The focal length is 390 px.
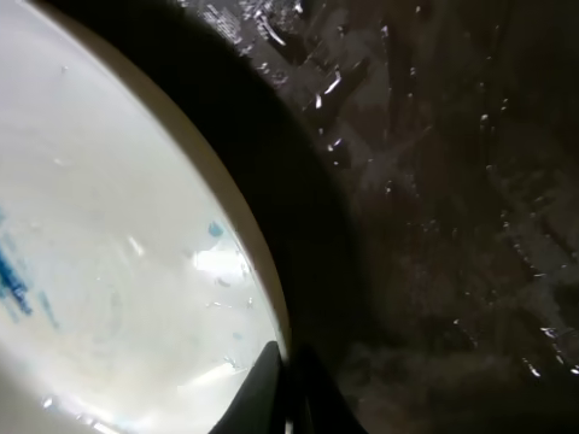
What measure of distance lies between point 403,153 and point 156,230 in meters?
0.067

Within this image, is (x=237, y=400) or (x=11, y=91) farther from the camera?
(x=11, y=91)

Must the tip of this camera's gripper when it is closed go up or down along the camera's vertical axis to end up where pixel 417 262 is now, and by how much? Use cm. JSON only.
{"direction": "up", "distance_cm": 2.5}

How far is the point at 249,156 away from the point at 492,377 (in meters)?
0.076

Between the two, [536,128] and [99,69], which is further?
[99,69]

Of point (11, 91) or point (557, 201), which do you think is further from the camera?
point (11, 91)

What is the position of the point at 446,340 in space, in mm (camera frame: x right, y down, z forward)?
(37, 29, 91)

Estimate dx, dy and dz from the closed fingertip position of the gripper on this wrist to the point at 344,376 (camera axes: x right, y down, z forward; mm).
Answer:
(15, 10, 14)

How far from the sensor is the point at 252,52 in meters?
0.079

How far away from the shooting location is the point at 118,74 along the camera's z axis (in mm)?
89

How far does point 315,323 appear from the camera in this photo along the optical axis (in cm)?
10.5

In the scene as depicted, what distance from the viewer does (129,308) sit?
4.85 inches

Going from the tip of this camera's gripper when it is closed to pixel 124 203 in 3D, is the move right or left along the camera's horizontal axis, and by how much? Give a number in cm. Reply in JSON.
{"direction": "left", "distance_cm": 4.4}

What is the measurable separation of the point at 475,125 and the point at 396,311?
0.151 feet

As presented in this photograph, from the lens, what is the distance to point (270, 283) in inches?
3.73

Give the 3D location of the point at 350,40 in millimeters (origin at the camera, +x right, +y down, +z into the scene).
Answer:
(11, -32, 71)

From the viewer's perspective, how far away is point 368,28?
0.069m

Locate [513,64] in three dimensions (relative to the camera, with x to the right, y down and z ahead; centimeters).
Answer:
(3.6, -2.5, 6.3)

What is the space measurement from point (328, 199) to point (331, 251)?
0.013m

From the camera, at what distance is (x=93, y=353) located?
144 millimetres

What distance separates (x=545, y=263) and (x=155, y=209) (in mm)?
89

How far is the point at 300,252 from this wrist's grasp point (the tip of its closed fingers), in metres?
0.026

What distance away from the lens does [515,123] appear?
0.218ft

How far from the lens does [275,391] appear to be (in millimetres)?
69

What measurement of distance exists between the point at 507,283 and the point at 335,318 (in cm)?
4.1
